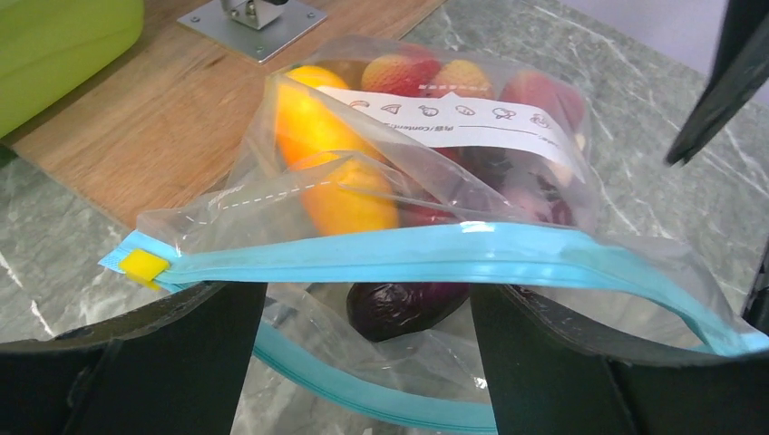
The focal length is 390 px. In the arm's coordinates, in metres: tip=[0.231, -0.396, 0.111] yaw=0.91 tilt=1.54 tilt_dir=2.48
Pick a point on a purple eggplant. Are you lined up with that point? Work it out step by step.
Purple eggplant: at (394, 308)
Where the gripper would land if lowered vertically: (357, 317)
Error right in the image ≈ 0.016 m
Error up in the image ≈ 0.004 m
Image right, in the arm's axes = (cos(yaw), sin(yaw)) = (cos(0.91), sin(0.91)) = (0.614, 0.790)
Image up, in the arm's axes = (-sin(yaw), cos(yaw)) = (-0.790, 0.614)
Move = error right × image right + error up × image up = 0.016 × (0.614, 0.790) + 0.004 × (-0.790, 0.614) = (0.007, 0.015) m
Target = tip + move = (0.231, -0.396) + (0.007, 0.015) = (0.238, -0.381) m
Length of the move = √(0.007² + 0.015²) = 0.017 m
Lined up (within 0.02 m)? 0.017 < 0.02, so yes
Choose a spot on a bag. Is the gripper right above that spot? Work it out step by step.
Bag: at (409, 178)
Where the gripper would land if lowered vertically: (357, 317)
Error right in the image ≈ 0.013 m
Error up in the image ≈ 0.028 m
Image right, in the arm's axes = (cos(yaw), sin(yaw)) = (cos(0.91), sin(0.91)) = (0.614, 0.790)
Image up, in the arm's axes = (-sin(yaw), cos(yaw)) = (-0.790, 0.614)
Move = error right × image right + error up × image up = 0.013 × (0.614, 0.790) + 0.028 × (-0.790, 0.614) = (-0.014, 0.027) m
Target = tip + move = (0.231, -0.396) + (-0.014, 0.027) = (0.217, -0.369) m
Length of the move = √((-0.014)² + 0.027²) = 0.030 m
Lined up (within 0.02 m)? 0.030 ≥ 0.02, so no
